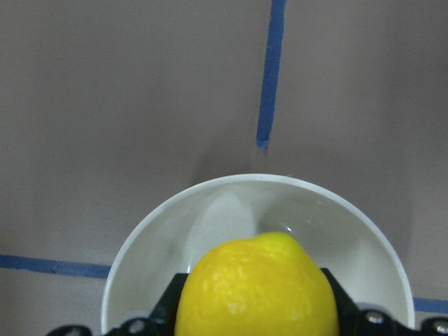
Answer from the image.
the bowl near <220, 210> lateral side relative to the gripper:
left
wrist image vertical delta from the gripper's centerline to the bowl near <220, 210>:
up 25 millimetres
the bowl near <220, 210> forward separation from fingertips along the gripper's axis:
51 millimetres
